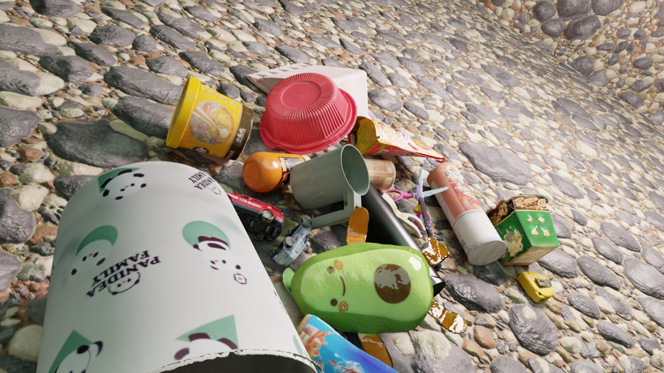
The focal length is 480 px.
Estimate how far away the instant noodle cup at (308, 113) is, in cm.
88.8
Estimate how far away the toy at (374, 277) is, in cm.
64.4
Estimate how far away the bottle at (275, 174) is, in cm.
80.9
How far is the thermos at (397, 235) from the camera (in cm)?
76.7
